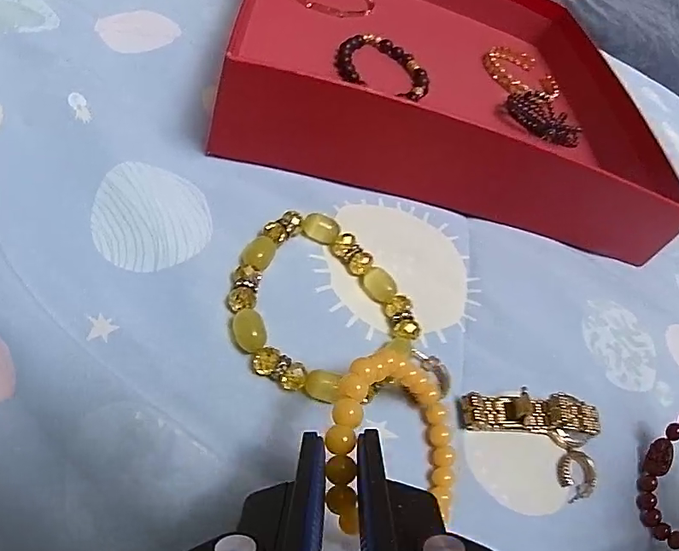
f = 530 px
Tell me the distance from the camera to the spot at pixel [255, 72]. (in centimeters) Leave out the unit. 17.3
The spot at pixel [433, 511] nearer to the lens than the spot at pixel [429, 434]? yep
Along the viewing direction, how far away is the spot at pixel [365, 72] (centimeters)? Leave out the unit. 27.9
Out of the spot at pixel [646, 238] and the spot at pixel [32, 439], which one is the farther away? spot at pixel [646, 238]
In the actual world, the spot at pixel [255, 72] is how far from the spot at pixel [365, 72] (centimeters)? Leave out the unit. 12.1
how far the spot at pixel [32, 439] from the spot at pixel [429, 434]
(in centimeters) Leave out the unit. 12.4
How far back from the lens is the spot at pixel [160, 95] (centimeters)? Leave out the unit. 21.8
